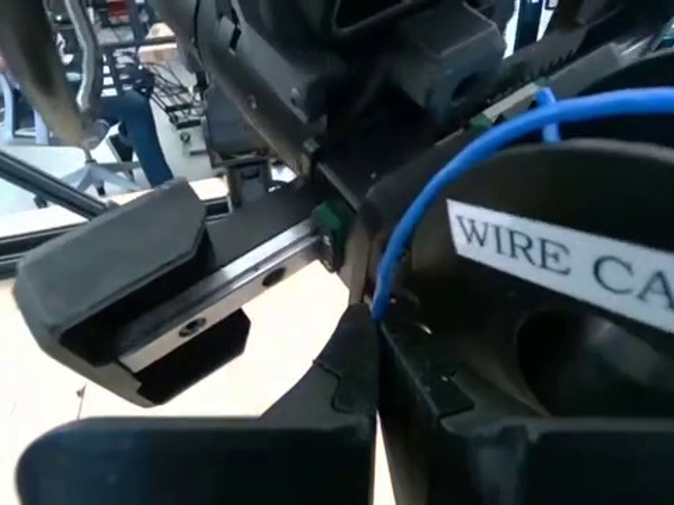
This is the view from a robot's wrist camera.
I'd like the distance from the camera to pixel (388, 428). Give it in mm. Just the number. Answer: 88
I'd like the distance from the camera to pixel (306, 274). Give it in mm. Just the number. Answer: 480
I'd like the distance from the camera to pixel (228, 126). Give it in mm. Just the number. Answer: 476
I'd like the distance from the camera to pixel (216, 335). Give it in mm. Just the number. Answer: 121
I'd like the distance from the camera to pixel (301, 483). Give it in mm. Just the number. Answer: 35
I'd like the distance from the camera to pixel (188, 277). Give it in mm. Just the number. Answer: 99
